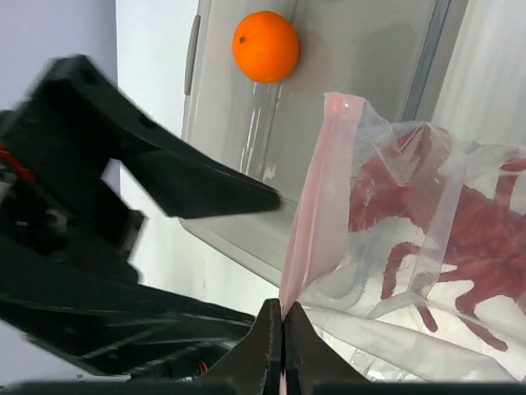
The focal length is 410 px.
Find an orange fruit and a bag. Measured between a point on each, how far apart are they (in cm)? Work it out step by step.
Orange fruit: pixel (266, 45), depth ~ 45.3 cm
Bag: pixel (456, 259), depth ~ 31.9 cm
Gap in the image plane ~ 28.0 cm
Depth gap = 45.3 - 31.9 = 13.4 cm
Total distance = sqrt(gap in the image plane**2 + depth gap**2) = sqrt(28.0**2 + 13.4**2) = 31.0 cm
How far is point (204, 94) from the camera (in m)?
0.53
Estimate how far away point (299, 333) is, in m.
0.11
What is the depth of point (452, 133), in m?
0.39
